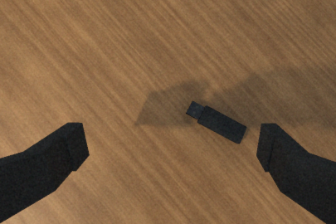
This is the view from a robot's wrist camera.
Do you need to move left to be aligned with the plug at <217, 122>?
Nope
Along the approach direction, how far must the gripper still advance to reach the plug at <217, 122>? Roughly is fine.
Close to 4 cm.
